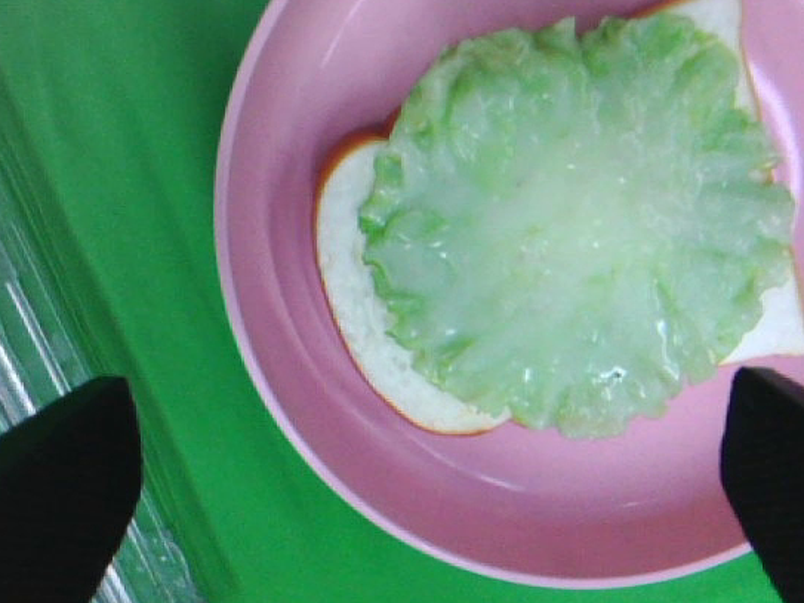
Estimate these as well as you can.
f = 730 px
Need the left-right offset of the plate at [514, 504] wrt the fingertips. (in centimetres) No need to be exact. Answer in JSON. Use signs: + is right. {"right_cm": 3}
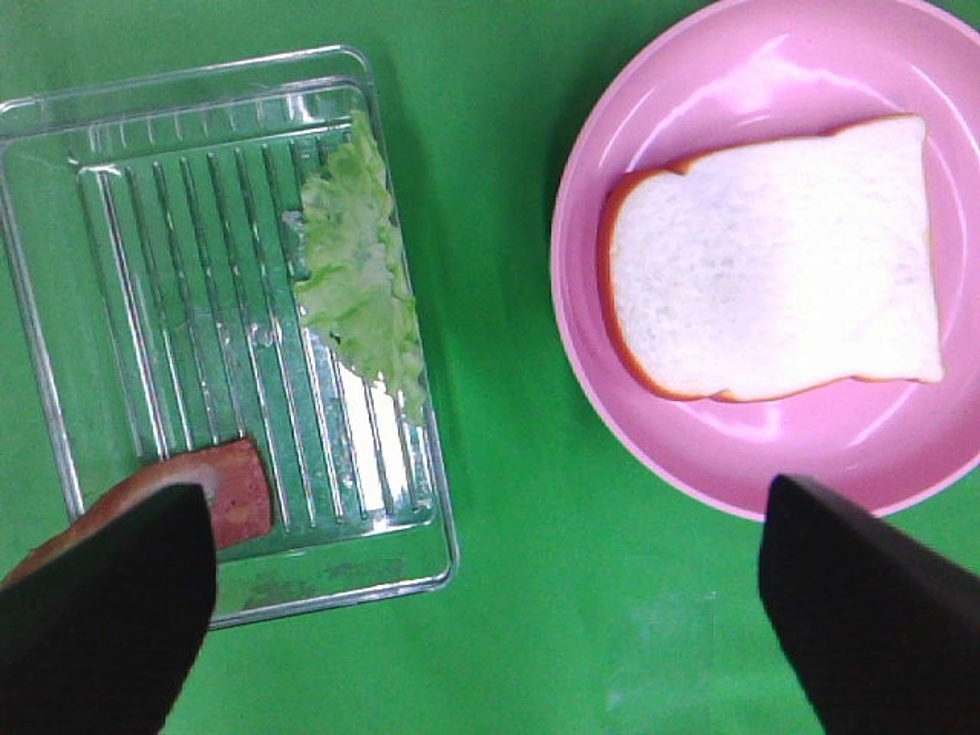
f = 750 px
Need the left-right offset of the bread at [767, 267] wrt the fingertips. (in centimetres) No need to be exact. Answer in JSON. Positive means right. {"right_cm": 11}
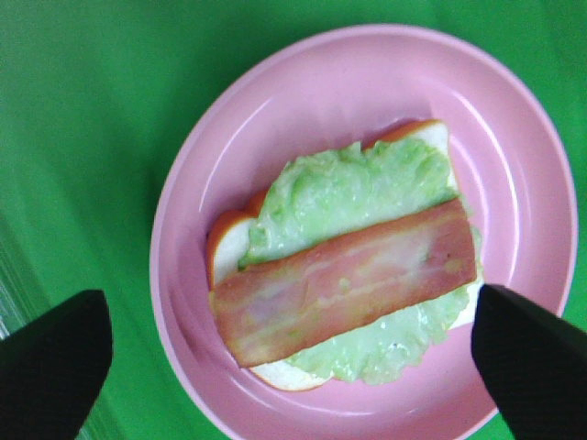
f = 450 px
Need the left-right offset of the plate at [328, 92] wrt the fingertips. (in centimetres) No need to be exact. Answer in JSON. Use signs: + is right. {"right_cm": 2}
